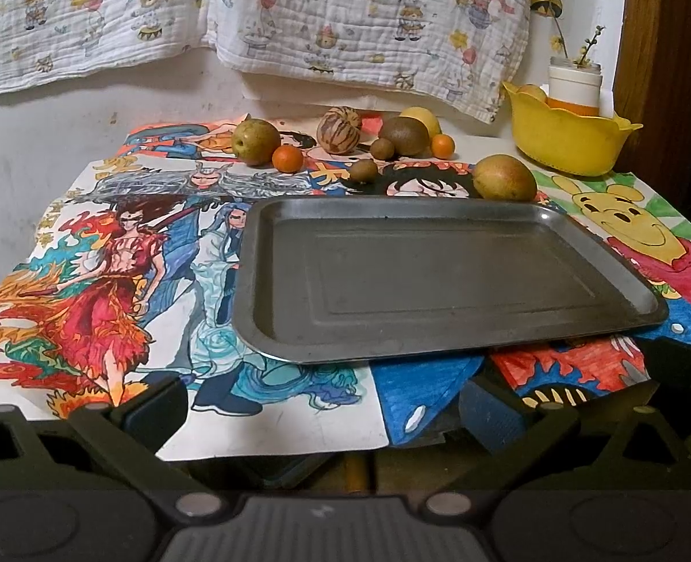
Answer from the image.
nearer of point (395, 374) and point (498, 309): point (395, 374)
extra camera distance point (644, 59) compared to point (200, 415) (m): 0.299
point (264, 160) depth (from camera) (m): 0.446
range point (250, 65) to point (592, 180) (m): 0.504
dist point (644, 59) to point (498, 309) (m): 0.563
